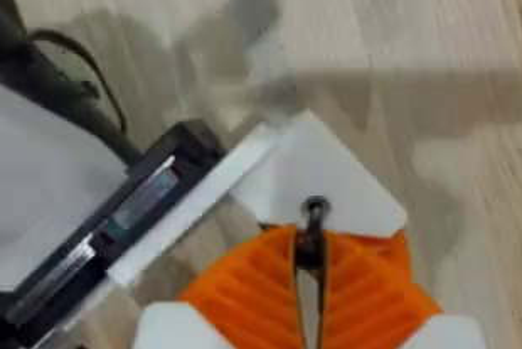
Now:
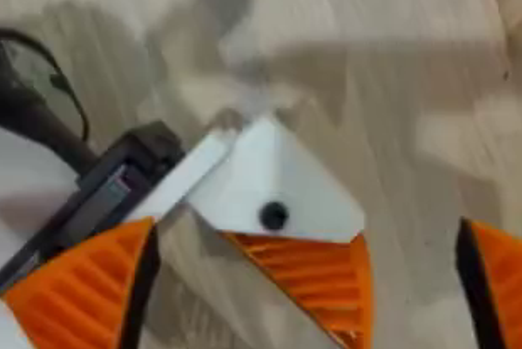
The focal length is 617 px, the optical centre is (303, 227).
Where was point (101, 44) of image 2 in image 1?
[131, 52]
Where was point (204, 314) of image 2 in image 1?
hidden
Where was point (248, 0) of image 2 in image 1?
[275, 12]
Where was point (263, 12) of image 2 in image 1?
[291, 23]
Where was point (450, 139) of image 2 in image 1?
[473, 150]
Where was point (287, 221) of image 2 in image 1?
[329, 215]
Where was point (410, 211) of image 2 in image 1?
[432, 221]
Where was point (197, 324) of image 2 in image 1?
hidden
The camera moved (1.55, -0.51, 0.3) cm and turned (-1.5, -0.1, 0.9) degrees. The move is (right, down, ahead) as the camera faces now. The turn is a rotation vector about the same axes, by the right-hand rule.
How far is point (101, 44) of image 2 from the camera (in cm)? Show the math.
Match in image 1: (131, 52)
Lens distortion: small
Without the rotation = (131, 52) rotated by (1.5, 0.1, -0.9) degrees = (128, 37)
Disparity in x = 128 - 101 = 27 px
Pixels from centre = 128 - 303 = -175 px
Depth = (focal length · move right - pixels from centre · move ahead) / disparity = (617 · 1.55 - (-175) · 0.3) / 27 = (956.35 - (-52.5)) / 27 = 1008.85 / 27 = 37.4 cm
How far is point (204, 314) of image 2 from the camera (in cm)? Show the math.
Match in image 1: hidden, so can't triangulate
Depth by eye ≈ 41.5 cm
